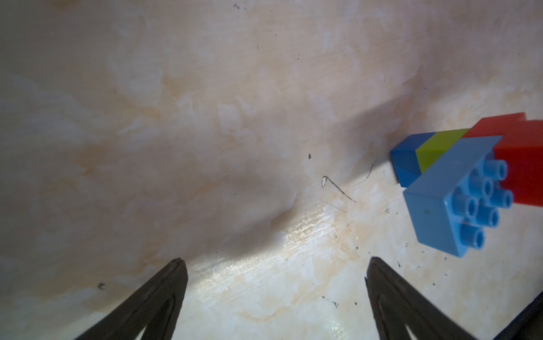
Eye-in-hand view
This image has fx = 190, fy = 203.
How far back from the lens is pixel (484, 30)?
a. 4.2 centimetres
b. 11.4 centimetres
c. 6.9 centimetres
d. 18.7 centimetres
d
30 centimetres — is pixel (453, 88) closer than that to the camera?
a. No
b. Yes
b
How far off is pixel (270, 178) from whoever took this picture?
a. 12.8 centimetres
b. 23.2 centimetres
a
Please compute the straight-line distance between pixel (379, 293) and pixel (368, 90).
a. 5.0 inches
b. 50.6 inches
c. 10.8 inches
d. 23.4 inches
a
